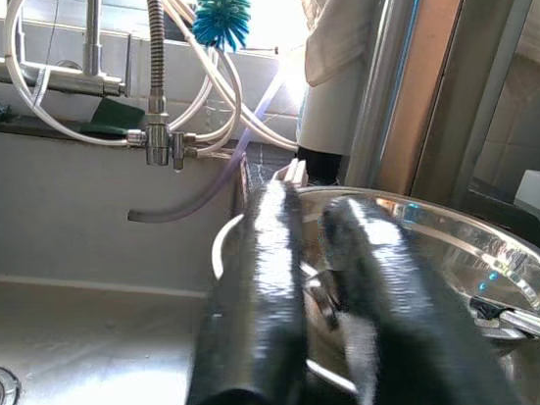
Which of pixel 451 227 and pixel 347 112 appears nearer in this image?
pixel 451 227

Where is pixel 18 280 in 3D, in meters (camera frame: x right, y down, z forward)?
(-0.374, 0.116, 0.569)

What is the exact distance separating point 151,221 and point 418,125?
0.377 m

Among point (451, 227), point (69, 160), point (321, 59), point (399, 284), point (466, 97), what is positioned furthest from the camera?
point (69, 160)

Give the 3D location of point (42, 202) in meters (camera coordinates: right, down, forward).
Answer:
(-0.317, 0.000, 0.531)

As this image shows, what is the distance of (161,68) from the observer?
38.2 centimetres

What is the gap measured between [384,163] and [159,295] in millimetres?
399

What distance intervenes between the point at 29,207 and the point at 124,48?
25.7cm

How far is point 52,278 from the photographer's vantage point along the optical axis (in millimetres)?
574

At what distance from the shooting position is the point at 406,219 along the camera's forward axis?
258mm

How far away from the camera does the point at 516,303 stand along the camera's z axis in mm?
196

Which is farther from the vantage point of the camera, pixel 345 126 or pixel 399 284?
pixel 345 126

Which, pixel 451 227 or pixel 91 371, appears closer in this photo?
pixel 451 227

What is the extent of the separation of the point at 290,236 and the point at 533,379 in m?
0.135

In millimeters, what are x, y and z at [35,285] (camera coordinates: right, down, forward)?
(-347, 123, 568)

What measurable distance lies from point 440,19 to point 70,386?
513 millimetres

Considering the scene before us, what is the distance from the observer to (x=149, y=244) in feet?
1.856

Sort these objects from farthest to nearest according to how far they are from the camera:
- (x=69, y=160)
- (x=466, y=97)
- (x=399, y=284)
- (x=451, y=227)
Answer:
(x=69, y=160), (x=466, y=97), (x=451, y=227), (x=399, y=284)

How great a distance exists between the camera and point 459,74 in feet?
1.056

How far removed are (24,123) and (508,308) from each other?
1.822 feet

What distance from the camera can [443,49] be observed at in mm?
316

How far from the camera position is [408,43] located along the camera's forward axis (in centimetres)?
32.2

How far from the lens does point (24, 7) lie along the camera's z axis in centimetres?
49.1
